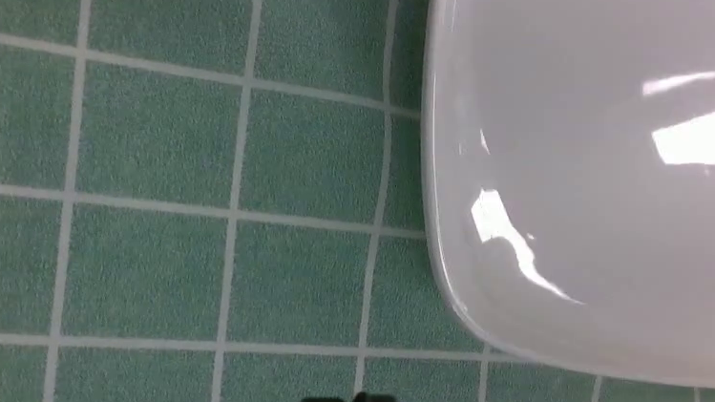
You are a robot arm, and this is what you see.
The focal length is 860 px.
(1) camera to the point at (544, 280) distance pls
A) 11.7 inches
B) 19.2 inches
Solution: A
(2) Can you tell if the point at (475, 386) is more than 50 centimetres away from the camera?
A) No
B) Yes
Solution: A
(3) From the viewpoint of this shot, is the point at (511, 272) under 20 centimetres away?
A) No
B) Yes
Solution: A
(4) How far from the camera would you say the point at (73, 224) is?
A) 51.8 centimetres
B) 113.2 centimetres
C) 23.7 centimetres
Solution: C
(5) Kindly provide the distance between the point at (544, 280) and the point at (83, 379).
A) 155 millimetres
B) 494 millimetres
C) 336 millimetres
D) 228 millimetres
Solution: A
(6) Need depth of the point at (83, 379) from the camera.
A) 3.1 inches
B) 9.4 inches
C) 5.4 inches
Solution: B
